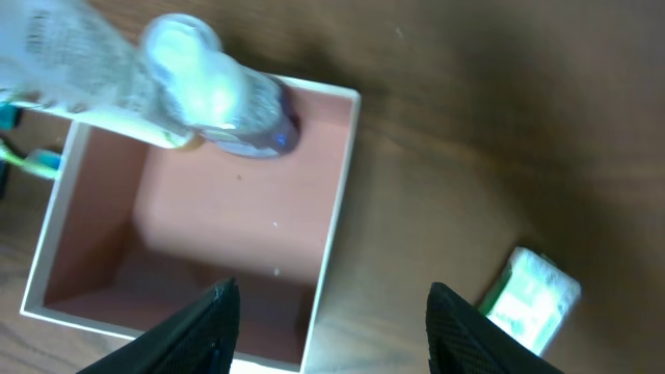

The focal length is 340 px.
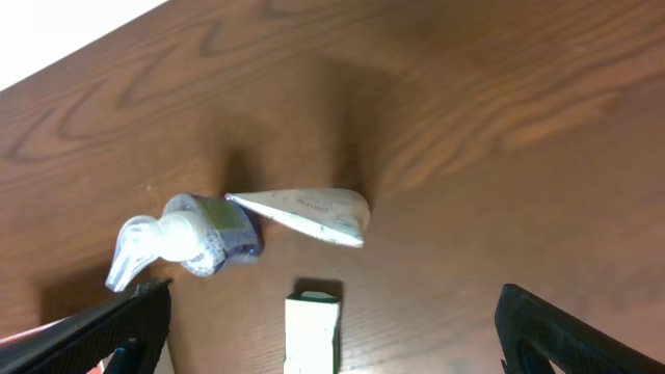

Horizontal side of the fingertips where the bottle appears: left
